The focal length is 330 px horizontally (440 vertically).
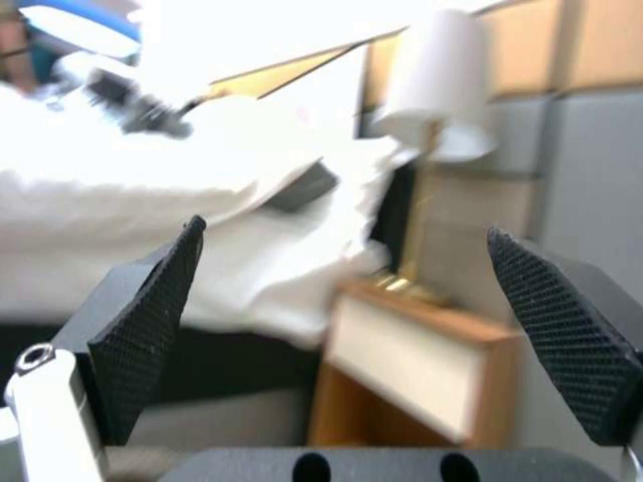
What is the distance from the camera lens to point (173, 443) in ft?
2.13

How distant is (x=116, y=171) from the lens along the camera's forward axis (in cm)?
49.0

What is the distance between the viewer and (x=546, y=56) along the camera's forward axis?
86.2 centimetres

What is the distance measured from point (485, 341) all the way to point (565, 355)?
0.58 meters

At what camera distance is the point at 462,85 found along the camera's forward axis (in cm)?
76.0

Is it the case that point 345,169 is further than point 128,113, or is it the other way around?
point 345,169

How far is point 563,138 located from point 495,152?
0.16 metres

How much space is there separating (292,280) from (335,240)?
0.546 ft

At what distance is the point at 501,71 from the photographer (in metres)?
0.94

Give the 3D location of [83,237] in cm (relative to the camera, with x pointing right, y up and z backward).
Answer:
(-35.4, 0.5, -48.0)

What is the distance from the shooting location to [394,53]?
3.885 ft

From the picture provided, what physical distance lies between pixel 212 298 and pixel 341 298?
34.3cm

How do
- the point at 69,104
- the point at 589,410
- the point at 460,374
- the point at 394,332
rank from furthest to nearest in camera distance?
the point at 394,332 > the point at 460,374 > the point at 69,104 > the point at 589,410

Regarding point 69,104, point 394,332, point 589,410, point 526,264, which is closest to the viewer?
point 589,410

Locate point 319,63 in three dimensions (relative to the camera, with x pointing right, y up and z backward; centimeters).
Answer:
(-1.0, 59.0, -143.6)

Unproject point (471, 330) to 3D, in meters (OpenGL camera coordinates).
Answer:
(0.300, -0.133, -0.653)

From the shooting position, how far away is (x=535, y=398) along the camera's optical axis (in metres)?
0.81

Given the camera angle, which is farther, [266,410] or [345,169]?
[345,169]

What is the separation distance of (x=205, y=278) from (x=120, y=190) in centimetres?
20.0

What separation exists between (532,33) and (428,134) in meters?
0.36

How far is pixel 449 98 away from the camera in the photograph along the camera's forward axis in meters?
0.75

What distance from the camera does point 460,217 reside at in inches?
38.45

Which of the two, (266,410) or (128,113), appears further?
(266,410)
